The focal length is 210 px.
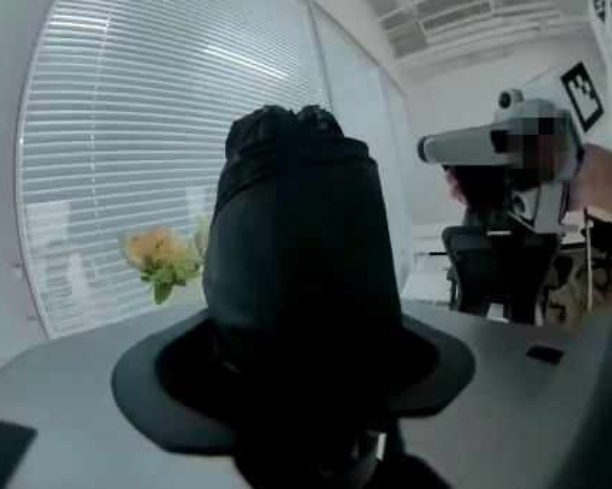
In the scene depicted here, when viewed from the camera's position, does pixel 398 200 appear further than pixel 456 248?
Yes

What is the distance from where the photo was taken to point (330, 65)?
95.2 cm

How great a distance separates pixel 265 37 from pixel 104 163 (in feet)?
2.545

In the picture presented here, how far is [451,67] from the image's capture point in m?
2.111

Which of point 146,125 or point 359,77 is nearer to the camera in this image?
point 146,125

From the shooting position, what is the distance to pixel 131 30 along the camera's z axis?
266 millimetres

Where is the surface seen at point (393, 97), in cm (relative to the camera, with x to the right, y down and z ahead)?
(100.6, -160.8, 193.7)

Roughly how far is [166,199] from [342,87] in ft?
3.819

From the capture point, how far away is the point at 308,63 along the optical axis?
0.806 m

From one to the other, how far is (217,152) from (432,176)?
268.2 cm

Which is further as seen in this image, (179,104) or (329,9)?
(329,9)

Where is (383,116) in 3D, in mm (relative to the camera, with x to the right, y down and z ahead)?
(695, -1093, 1598)

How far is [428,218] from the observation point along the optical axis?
2.500 m

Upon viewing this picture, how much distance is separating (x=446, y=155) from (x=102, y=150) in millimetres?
576

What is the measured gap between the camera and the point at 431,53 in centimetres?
189.0

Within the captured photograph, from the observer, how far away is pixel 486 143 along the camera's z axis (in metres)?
0.135

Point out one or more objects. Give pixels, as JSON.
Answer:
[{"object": "umbrella", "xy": [299, 267]}]

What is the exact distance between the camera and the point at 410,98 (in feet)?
8.413
